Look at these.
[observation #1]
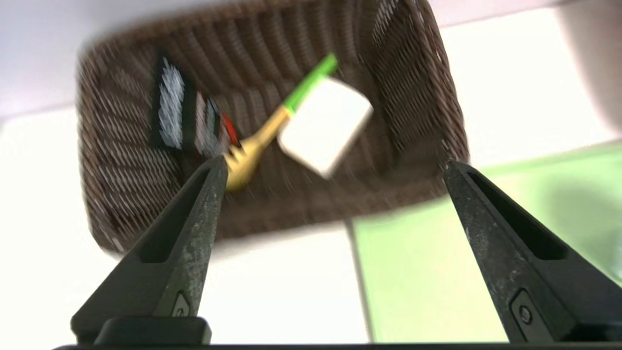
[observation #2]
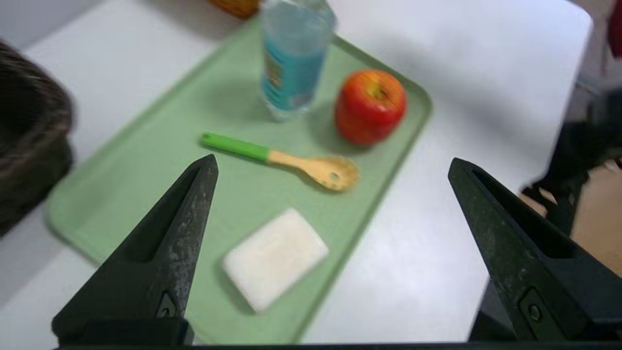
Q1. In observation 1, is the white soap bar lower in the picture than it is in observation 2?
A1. no

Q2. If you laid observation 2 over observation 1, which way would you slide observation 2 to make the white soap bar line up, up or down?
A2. up

